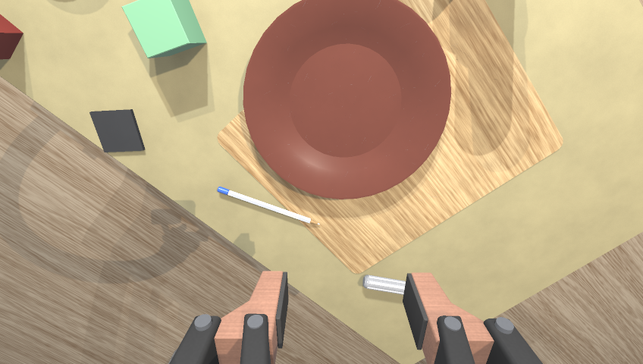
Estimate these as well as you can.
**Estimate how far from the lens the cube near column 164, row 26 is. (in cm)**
28.9 cm.

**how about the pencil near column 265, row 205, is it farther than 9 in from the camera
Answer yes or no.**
Yes.

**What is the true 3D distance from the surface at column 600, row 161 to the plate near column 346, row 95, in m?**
0.329 m.

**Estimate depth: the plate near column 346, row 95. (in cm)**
35.2 cm.

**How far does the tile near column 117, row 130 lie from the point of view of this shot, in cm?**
37.7 cm.

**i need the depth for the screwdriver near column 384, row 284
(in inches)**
17.8 in.

